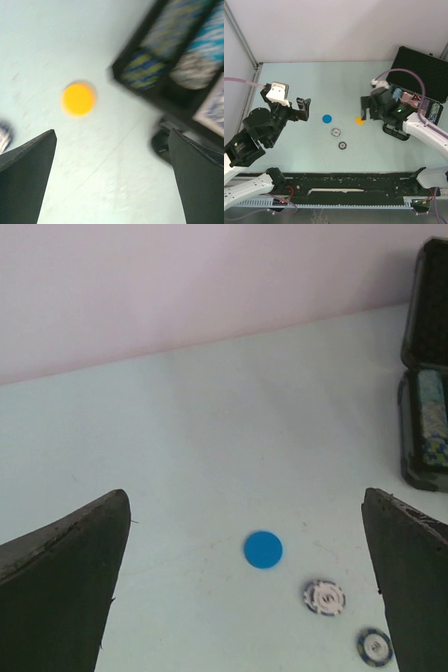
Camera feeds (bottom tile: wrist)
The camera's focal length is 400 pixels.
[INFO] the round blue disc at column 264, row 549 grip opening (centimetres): 5.2
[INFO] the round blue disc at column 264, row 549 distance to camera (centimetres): 52.1
